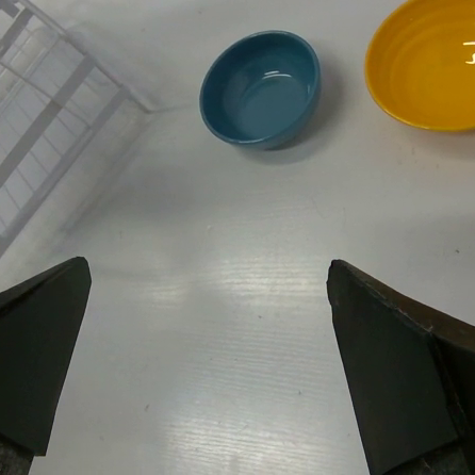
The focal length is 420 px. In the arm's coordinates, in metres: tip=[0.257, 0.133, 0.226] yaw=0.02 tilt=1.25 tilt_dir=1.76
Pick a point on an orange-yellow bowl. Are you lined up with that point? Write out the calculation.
Orange-yellow bowl: pixel (457, 54)
Going straight down, the gripper lands at: (339, 320)
Error right in the image: about 0.115 m
Error up in the image: about 0.205 m
Image right, in the arm's axes = (cos(yaw), sin(yaw)) = (cos(0.02), sin(0.02)) = (1.000, 0.020)
Image up, in the arm's axes = (-sin(yaw), cos(yaw)) = (-0.020, 1.000)
Move = error right * image right + error up * image up = 0.115 * (1.000, 0.020) + 0.205 * (-0.020, 1.000) = (0.111, 0.207) m
New position = tip + move = (0.257, 0.133) + (0.111, 0.207) = (0.368, 0.340) m
Distance to move = sqrt(0.111^2 + 0.207^2) = 0.235 m
Lined up (within 0.02 m)? 0.235 >= 0.02, so no
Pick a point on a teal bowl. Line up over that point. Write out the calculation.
Teal bowl: pixel (259, 87)
Going straight down, the gripper lands at: (339, 320)
Error right in the image: about -0.059 m
Error up in the image: about 0.231 m
Image right, in the arm's axes = (cos(yaw), sin(yaw)) = (cos(0.02), sin(0.02)) = (1.000, 0.020)
Image up, in the arm's axes = (-sin(yaw), cos(yaw)) = (-0.020, 1.000)
Move = error right * image right + error up * image up = -0.059 * (1.000, 0.020) + 0.231 * (-0.020, 1.000) = (-0.064, 0.230) m
New position = tip + move = (0.257, 0.133) + (-0.064, 0.230) = (0.193, 0.363) m
Distance to move = sqrt((-0.064)^2 + 0.230^2) = 0.239 m
Lined up before moving (within 0.02 m)? 0.239 >= 0.02, so no
